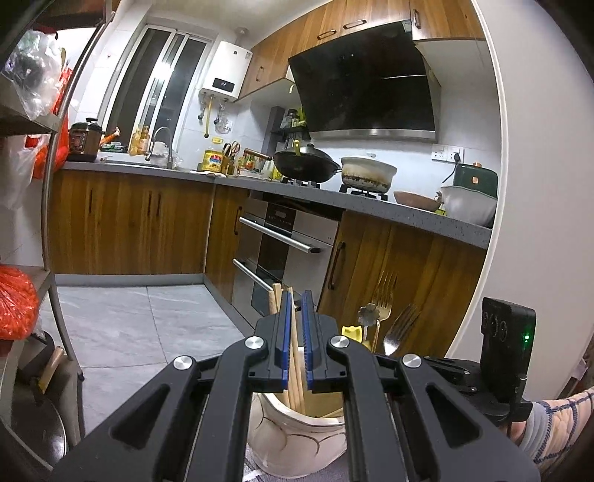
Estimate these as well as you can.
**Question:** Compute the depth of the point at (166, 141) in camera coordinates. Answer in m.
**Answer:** 1.552 metres.

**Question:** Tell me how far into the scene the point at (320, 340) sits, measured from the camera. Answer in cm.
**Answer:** 8.5 centimetres.

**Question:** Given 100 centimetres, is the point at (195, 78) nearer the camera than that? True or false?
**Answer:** False.

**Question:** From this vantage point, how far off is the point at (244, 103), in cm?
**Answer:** 174.1 centimetres.

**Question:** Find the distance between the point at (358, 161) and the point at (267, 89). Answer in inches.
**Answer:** 43.3 inches.

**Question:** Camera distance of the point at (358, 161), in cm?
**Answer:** 83.3 centimetres.

